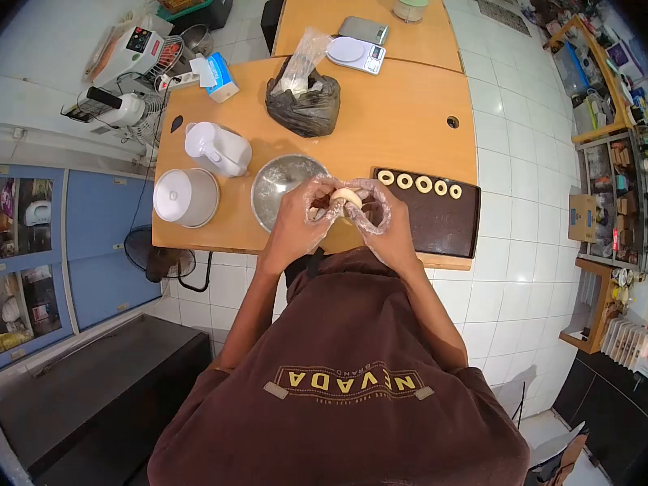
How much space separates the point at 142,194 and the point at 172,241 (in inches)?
23.09

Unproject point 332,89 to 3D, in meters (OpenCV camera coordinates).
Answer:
(0.029, -0.445, 0.625)

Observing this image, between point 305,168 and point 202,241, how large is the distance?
45.7 cm

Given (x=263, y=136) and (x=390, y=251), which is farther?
(x=263, y=136)

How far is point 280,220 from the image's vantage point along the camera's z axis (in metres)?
0.344

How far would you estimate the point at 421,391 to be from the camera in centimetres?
20.6

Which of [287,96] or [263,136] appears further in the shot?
[263,136]

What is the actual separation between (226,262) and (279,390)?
143.7 centimetres

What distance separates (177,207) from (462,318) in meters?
1.691

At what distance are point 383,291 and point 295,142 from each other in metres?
0.574

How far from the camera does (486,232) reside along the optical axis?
137.0 centimetres

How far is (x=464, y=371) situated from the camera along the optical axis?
12.71 inches

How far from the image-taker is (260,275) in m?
0.360

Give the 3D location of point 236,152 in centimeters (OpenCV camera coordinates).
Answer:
(-25.8, -27.3, 67.8)

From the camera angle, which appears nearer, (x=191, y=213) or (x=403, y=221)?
(x=403, y=221)

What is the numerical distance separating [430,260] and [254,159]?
658 mm

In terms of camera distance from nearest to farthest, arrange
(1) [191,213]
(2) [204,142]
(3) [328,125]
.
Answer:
(2) [204,142] → (3) [328,125] → (1) [191,213]

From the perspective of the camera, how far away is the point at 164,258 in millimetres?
1313

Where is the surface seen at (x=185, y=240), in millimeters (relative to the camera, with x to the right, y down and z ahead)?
(-518, -15, 831)

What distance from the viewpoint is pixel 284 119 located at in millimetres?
706

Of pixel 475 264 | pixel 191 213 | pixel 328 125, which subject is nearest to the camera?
pixel 328 125

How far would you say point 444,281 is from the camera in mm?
1437

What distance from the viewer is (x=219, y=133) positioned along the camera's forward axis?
1.898 ft
